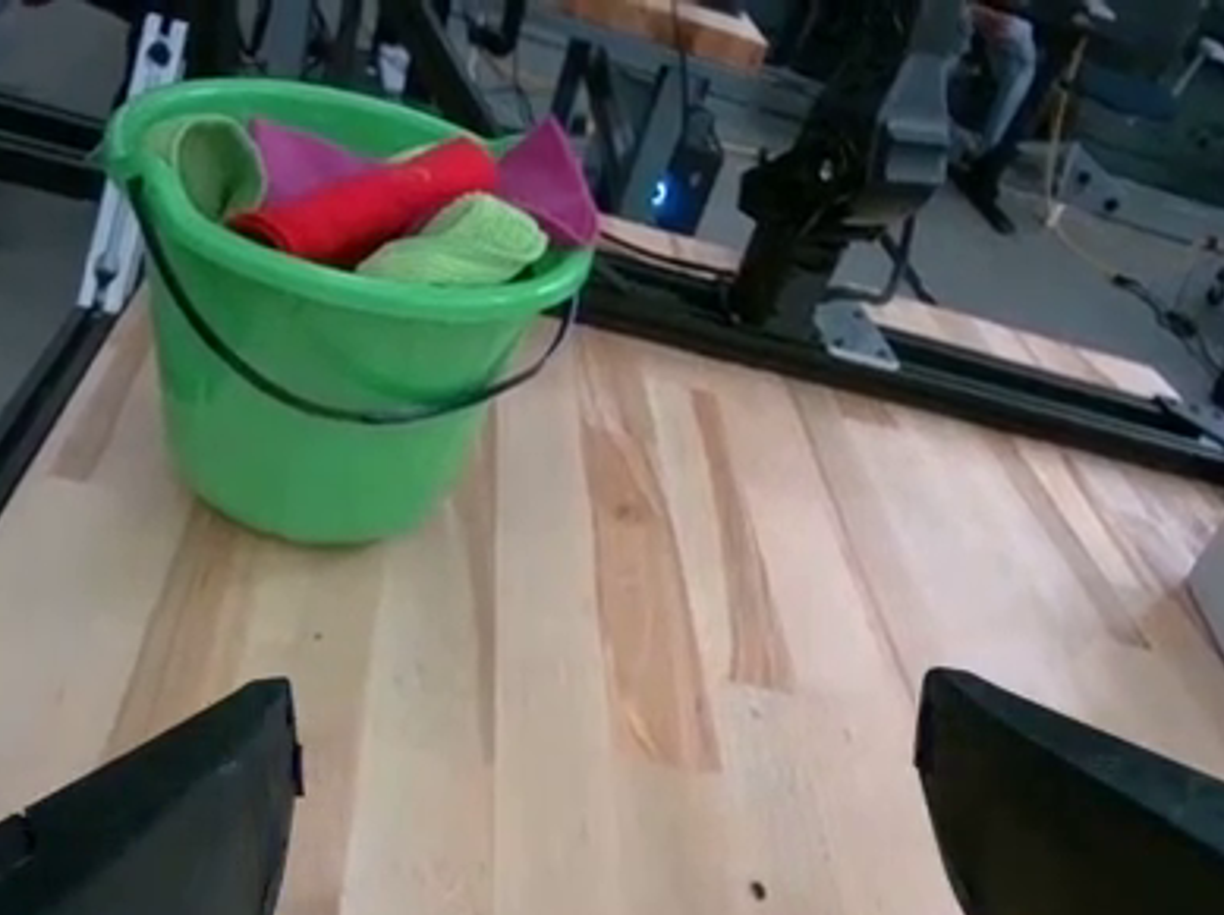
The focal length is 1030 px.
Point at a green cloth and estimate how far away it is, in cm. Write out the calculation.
Position in the image: (479, 240)
Endpoints: (394, 238), (545, 238)
Span in the image = 545 - 394 = 151 px
Physical span ≈ 4.9 cm
Distance from the camera = focal length · physical span / span in the image = 1030 · 4.9 / 151 = 33.4 cm
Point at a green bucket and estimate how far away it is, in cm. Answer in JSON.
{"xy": [331, 366], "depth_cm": 32.0}
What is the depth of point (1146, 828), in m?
0.073
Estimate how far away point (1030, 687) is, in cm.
47.3
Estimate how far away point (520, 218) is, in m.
0.331
